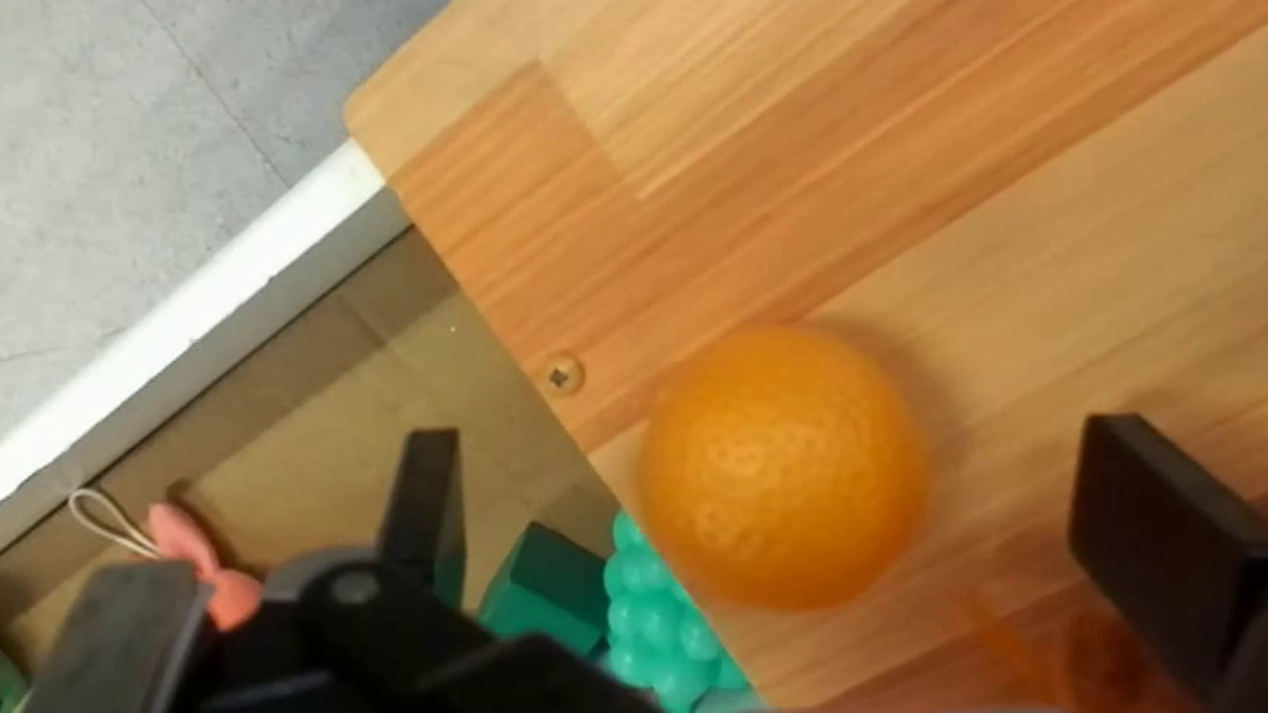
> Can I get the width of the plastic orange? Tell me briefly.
About 4.2 cm across.
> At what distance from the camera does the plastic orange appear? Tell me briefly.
15.3 cm, roughly.
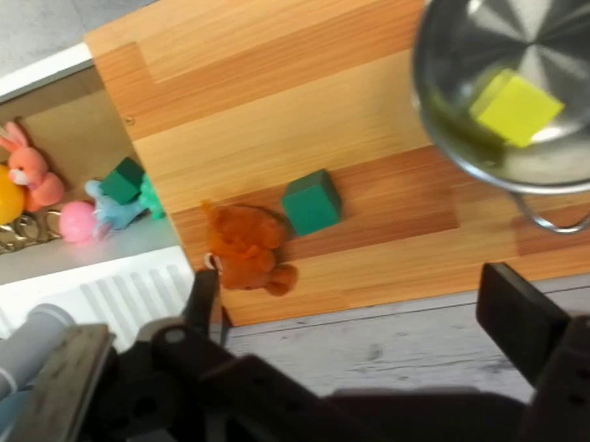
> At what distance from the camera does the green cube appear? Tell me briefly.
29.6 cm, roughly.
